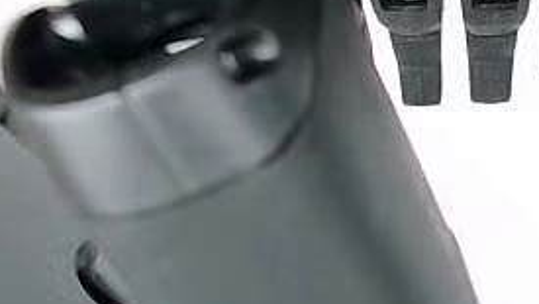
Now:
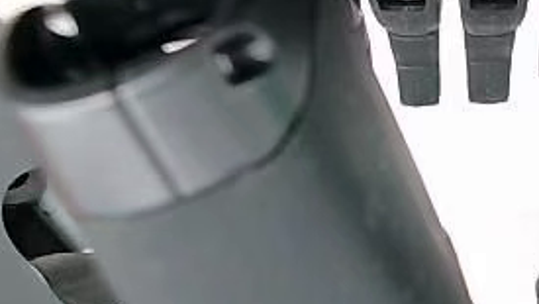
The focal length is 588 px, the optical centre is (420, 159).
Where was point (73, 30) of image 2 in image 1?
on the gripper
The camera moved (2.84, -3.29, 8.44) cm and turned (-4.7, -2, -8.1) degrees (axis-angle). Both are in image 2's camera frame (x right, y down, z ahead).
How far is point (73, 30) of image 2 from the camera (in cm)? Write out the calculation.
Match in image 1: it moves with the camera, so can't triangulate
Depth by eye ≈ 6.2 cm
